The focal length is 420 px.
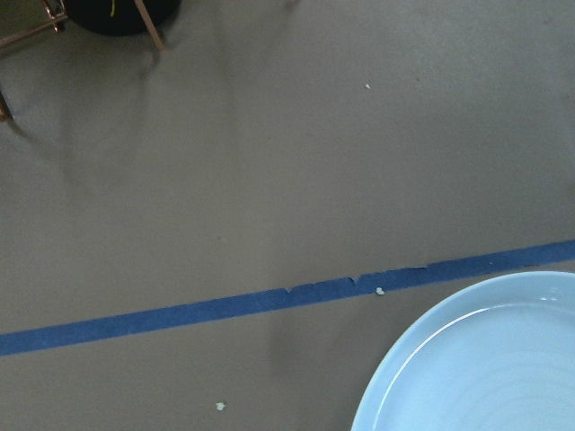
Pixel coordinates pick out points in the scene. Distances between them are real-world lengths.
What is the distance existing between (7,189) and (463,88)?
9.52 inches

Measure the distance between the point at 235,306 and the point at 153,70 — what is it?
0.13m

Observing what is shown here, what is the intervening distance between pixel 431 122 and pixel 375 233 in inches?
2.71

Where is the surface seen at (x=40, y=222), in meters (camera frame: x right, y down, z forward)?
(-0.120, 0.002, 0.203)

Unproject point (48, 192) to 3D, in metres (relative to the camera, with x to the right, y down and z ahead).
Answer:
(-0.119, -0.013, 0.207)

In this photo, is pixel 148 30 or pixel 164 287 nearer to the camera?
pixel 164 287

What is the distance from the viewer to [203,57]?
226mm

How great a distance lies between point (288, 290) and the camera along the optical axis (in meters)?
0.20

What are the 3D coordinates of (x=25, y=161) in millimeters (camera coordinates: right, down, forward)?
(-132, -29, 210)

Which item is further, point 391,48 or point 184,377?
point 391,48

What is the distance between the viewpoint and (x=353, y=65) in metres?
0.23

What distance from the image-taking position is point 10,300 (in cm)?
19.4

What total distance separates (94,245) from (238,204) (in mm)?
72

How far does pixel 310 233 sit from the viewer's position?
20.6 cm

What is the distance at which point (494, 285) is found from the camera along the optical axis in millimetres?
185

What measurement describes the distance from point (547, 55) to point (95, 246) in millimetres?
263

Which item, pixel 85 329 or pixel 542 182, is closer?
pixel 85 329

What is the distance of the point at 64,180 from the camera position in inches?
8.20

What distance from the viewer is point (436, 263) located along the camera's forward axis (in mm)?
205

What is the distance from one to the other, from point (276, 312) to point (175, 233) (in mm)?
62

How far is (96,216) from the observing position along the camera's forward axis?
0.20 meters
